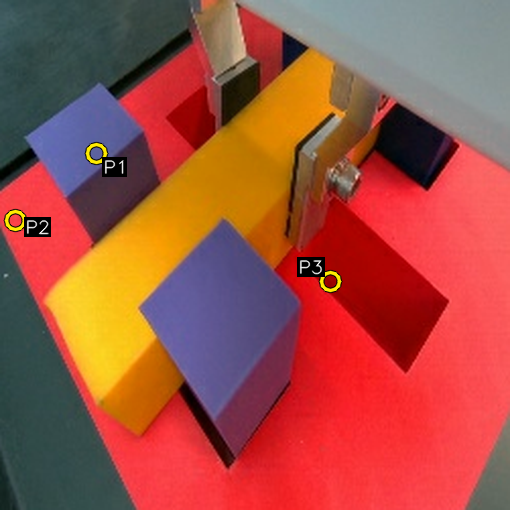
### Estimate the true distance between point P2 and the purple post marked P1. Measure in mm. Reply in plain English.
Straight line: 94 mm.

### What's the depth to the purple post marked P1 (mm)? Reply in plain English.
Roughly 106 mm.

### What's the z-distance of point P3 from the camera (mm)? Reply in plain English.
Approximately 194 mm.

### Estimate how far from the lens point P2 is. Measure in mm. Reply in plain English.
About 164 mm.

